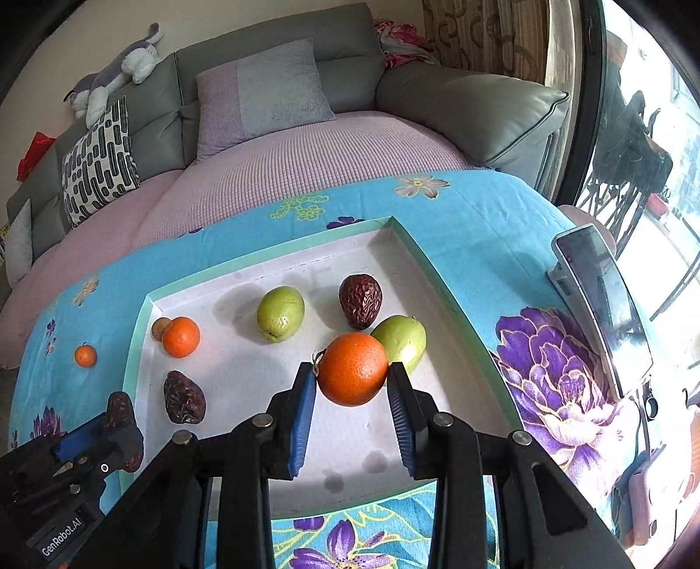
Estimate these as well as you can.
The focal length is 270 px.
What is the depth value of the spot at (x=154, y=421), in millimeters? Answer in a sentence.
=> The spot at (x=154, y=421) sits 177 mm from the camera.
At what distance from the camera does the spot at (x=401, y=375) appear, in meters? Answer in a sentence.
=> The spot at (x=401, y=375) is at a depth of 0.105 m.
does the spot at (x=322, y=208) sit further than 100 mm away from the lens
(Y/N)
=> Y
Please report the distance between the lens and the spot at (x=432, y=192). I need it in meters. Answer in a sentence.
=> Measured from the camera, the spot at (x=432, y=192) is 0.332 m away.
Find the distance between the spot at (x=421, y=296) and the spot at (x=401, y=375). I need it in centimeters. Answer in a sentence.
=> The distance of the spot at (x=421, y=296) from the spot at (x=401, y=375) is about 13.7 cm.
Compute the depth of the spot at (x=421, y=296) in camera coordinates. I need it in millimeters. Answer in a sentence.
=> The range from the camera to the spot at (x=421, y=296) is 230 mm.
